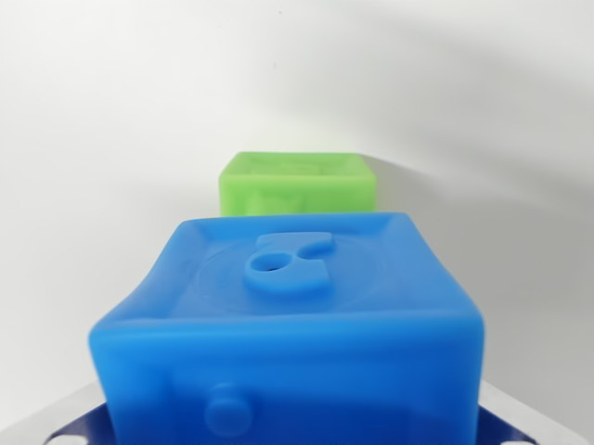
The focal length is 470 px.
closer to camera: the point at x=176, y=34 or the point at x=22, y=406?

The closer one is the point at x=176, y=34.

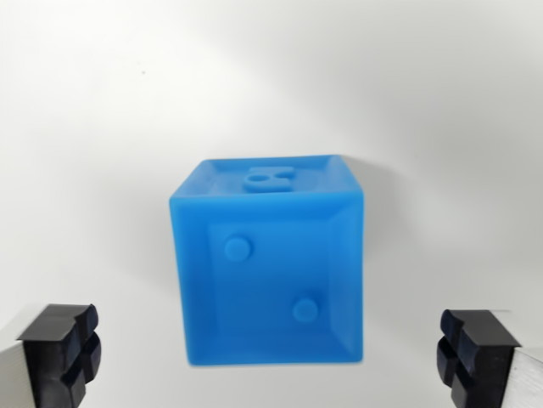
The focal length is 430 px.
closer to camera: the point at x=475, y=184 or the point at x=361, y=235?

The closer one is the point at x=361, y=235.

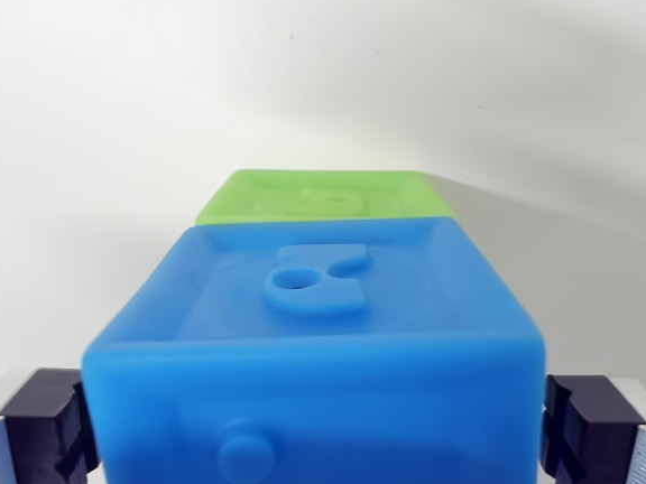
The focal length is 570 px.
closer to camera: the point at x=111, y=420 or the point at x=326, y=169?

The closer one is the point at x=111, y=420.

